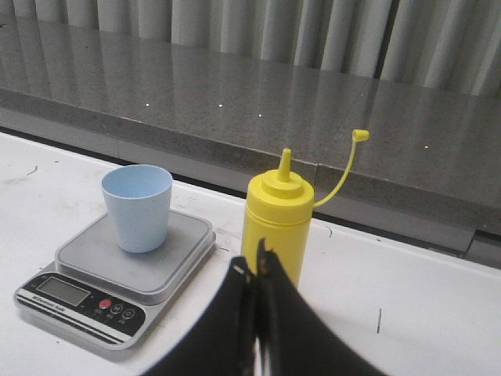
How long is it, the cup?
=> 10.1 centimeters
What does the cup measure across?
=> 6.3 centimeters
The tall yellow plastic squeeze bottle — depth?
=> 34.3 centimeters
